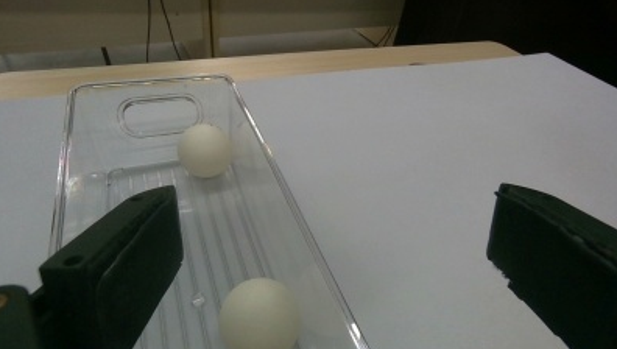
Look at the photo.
Input: Compute the depth of the surface at (483, 218) in camera coordinates.
Output: 27.7 centimeters
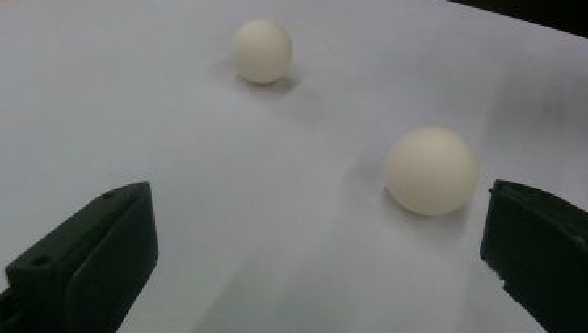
Input: Compute the depth of the surface at (446, 290) in camera coordinates.
Output: 14.4 centimeters
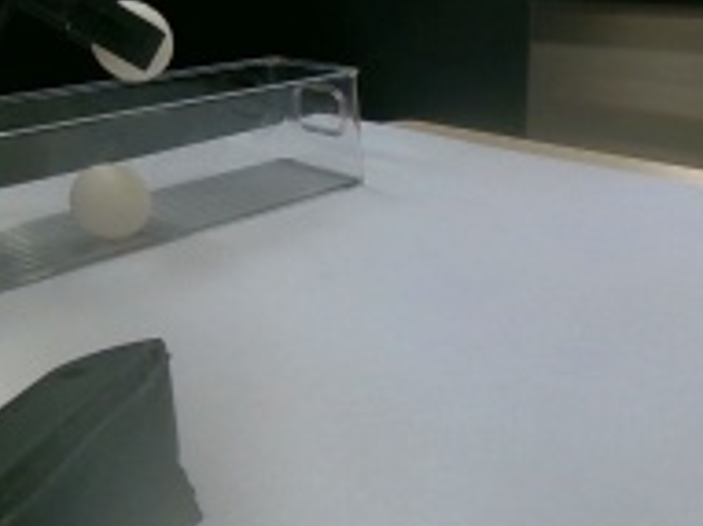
Input: Compute the depth of the surface at (432, 384) in camera coordinates.
Output: 28.4 centimeters
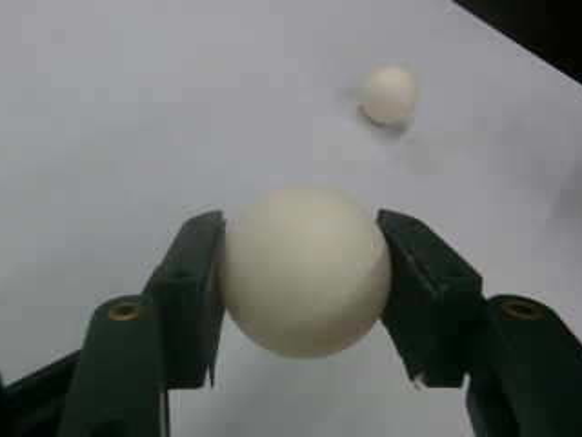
Input: Compute the depth of the surface at (502, 91) in camera coordinates.
Output: 38.4 centimeters
